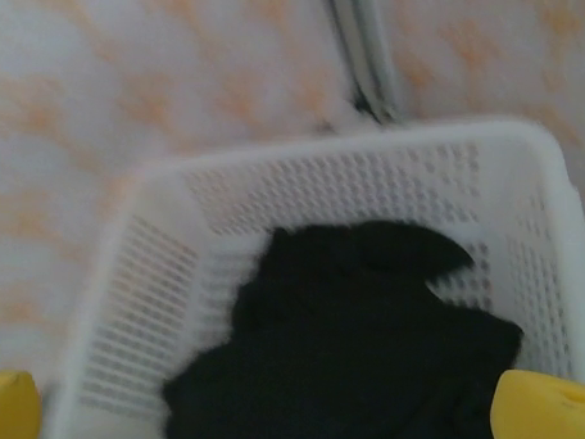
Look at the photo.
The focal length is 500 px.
* **black t-shirt in frame:** Yes.
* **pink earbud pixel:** No pink earbud in view.
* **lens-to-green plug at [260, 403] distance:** No green plug in view.
* **metal corner post in view:** Yes.
